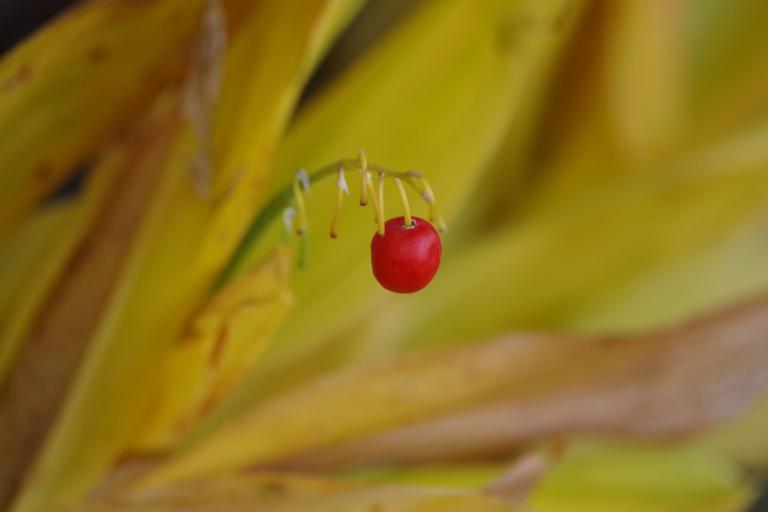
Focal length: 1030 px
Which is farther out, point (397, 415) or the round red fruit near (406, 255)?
Point (397, 415).
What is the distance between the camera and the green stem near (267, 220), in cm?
13.4 cm.
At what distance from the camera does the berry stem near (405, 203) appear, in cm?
11.5 cm.
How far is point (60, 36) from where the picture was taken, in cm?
13.5 cm.
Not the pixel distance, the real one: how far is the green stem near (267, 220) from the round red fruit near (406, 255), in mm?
27 mm.
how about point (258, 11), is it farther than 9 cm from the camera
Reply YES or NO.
YES.
